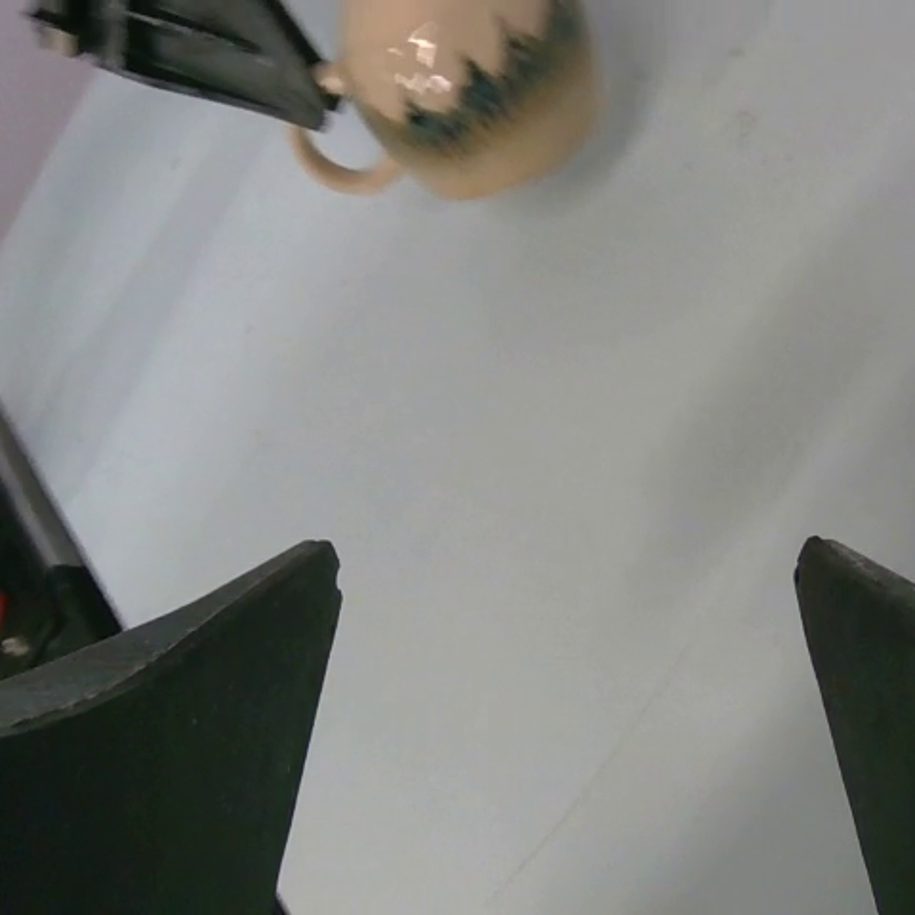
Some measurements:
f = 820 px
Measured against the claw, the glazed beige ceramic mug lies left.
The axial distance from the jaws to the glazed beige ceramic mug is twenty-two centimetres.
